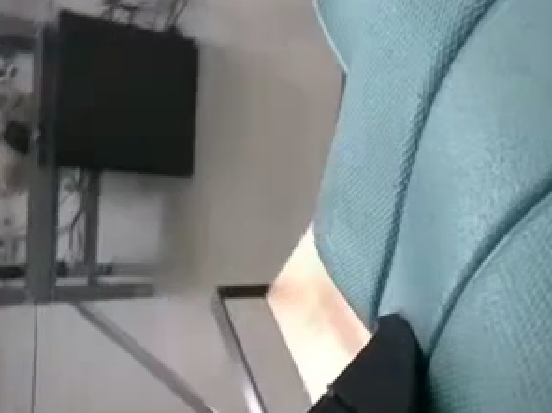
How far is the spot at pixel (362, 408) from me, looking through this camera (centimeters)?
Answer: 6.9 centimeters
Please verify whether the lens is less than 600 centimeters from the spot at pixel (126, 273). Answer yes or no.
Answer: Yes
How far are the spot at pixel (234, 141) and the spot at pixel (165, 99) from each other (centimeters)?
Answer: 38.7 centimeters
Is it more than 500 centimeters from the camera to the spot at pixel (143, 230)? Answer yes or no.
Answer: No
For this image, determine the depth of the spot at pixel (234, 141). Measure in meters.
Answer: 2.481 meters
